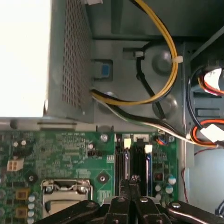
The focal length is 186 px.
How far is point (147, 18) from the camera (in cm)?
17.3
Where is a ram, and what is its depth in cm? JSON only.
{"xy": [149, 169], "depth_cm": 17.8}
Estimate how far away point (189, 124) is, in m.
0.209
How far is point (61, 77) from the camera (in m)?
0.078
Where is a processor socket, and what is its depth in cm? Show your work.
Pixel: (67, 196)
Edges: (43, 198), (92, 196)
Apparent size = sqrt((92 - 43)^2 + (198 - 196)^2) = 49 px
Actual size: about 5.1 cm
Distance = focal length * actual size / apparent size = 186 * 5.1 / 49 = 19.4 cm
